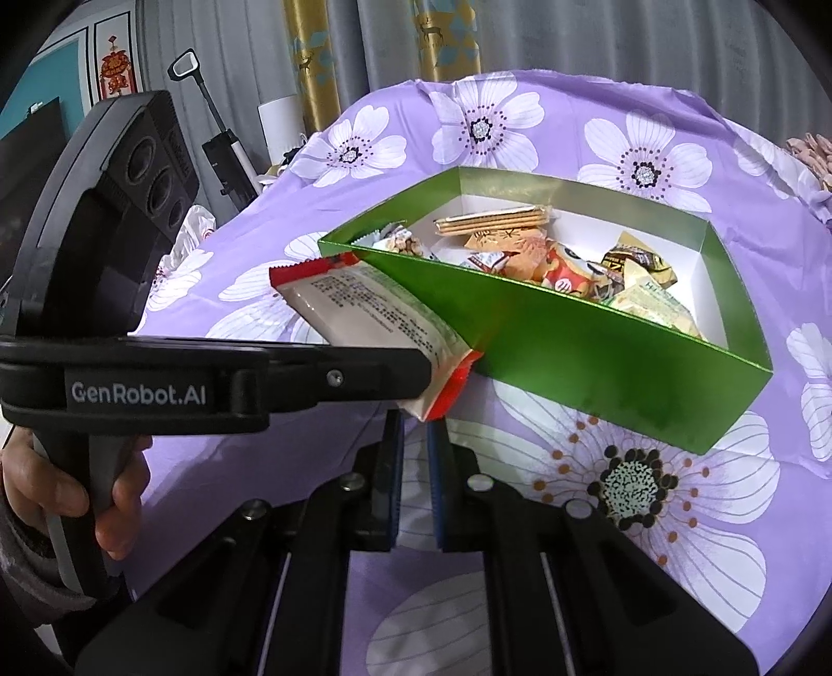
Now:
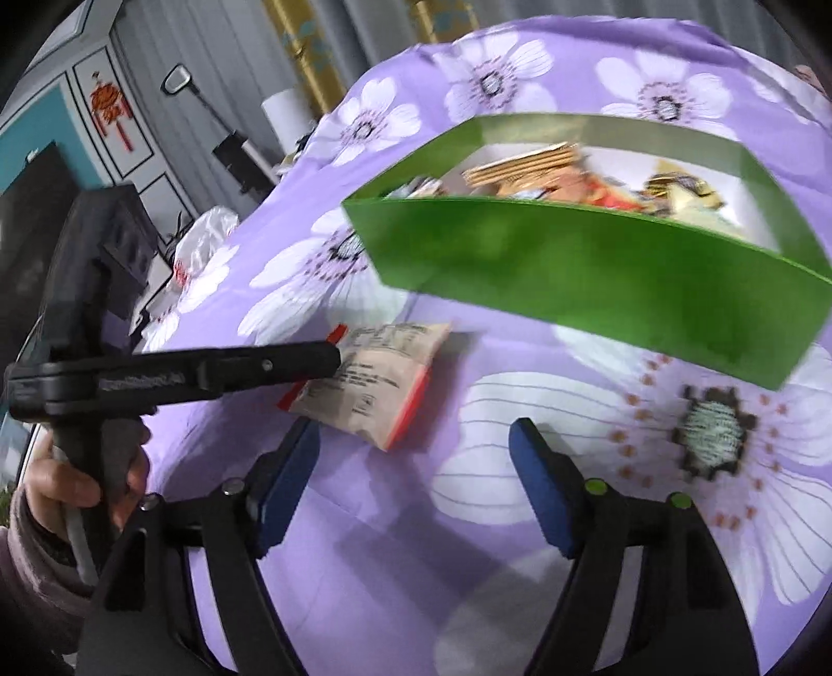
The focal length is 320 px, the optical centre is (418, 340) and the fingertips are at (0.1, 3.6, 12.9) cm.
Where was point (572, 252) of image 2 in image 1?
[519, 321]
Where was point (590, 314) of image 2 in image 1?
[530, 374]
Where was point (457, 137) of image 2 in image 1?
[437, 184]
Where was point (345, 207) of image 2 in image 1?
[319, 245]
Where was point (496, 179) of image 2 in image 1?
[465, 231]
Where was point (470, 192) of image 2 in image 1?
[438, 241]
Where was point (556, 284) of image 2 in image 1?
[501, 346]
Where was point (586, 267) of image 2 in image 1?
[531, 335]
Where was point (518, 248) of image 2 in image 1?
[470, 312]
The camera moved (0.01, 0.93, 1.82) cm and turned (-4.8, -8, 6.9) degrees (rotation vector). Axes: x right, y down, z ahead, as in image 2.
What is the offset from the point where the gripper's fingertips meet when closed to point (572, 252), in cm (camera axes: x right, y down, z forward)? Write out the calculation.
Match in image 1: (519, 321)
Lens distortion: too large to triangulate
Depth by eye ~ 11.8 cm
Right of the camera ~ 6.4 cm
Down from the camera ~ -3.6 cm
Offset = (right, down, depth) - fingertips = (6.4, -3.6, 11.8) - (0.1, 3.6, 12.9) = (6.3, -7.2, -1.1) cm
Between the fingers? no
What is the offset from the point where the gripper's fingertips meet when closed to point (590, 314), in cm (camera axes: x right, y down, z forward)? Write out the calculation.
Match in image 1: (530, 374)
Lens distortion: too large to triangulate
Depth by eye ~ 13.6 cm
Right of the camera ~ 8.2 cm
Down from the camera ~ -1.2 cm
Offset = (right, down, depth) - fingertips = (8.2, -1.2, 13.6) - (0.1, 3.6, 12.9) = (8.1, -4.8, 0.7) cm
Between the fingers? no
